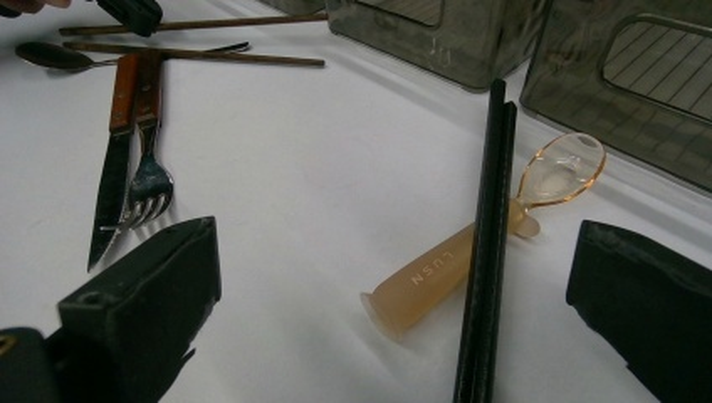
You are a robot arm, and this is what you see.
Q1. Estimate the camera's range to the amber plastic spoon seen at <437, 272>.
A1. 13.5 cm

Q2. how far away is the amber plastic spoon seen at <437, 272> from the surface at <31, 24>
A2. 48.2 cm

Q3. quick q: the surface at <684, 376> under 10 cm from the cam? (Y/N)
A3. Y

